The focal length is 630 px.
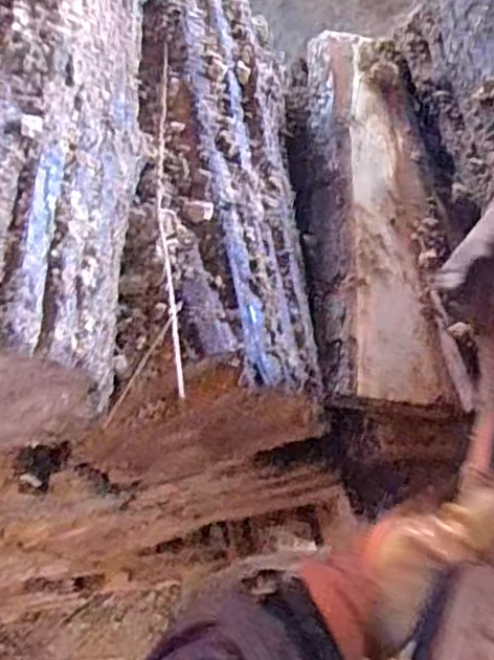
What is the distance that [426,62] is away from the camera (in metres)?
0.699

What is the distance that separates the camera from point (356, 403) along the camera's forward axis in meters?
0.422

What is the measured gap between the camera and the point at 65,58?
0.453m

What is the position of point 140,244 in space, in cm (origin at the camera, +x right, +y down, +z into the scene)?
(-7.7, -6.2, 45.8)

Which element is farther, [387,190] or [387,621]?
[387,190]

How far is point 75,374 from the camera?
354 mm

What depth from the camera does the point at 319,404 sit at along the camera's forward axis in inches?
17.12

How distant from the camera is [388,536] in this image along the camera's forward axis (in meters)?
0.364

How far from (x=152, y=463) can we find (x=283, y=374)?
0.479 ft

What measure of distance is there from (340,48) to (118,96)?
354mm

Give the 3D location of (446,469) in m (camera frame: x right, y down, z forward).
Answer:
(0.135, 0.094, 0.429)

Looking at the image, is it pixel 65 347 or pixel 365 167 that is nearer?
pixel 65 347

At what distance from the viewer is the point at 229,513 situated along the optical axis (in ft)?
1.958

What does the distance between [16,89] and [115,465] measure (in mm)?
277

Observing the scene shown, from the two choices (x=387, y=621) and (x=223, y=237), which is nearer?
(x=387, y=621)

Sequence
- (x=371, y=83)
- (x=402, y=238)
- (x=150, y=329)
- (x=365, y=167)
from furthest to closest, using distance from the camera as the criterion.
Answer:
(x=371, y=83)
(x=365, y=167)
(x=402, y=238)
(x=150, y=329)

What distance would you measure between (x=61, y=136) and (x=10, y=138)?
0.034 meters

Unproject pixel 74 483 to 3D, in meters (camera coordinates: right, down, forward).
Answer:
(-0.131, 0.116, 0.488)

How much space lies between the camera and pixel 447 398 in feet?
1.418

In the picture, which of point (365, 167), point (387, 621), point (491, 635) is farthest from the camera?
point (365, 167)

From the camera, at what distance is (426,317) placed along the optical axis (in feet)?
1.555

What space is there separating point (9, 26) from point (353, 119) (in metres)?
0.333

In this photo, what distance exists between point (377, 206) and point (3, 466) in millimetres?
366
